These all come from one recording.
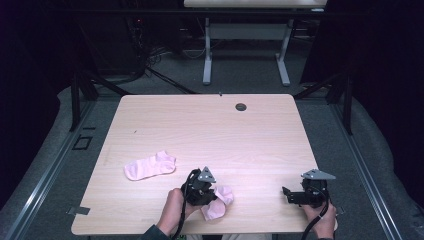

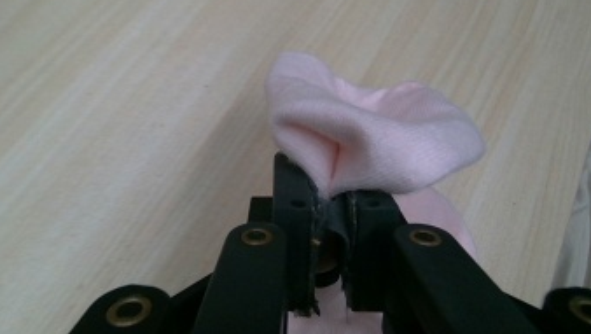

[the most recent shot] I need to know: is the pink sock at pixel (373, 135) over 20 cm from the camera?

no

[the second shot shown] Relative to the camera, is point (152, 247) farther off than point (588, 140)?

no

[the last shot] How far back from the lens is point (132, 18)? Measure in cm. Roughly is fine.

17 cm

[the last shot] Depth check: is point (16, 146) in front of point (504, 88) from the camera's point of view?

yes

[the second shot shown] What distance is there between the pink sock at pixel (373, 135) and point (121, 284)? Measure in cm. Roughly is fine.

11 cm

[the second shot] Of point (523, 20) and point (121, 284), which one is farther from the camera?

point (523, 20)

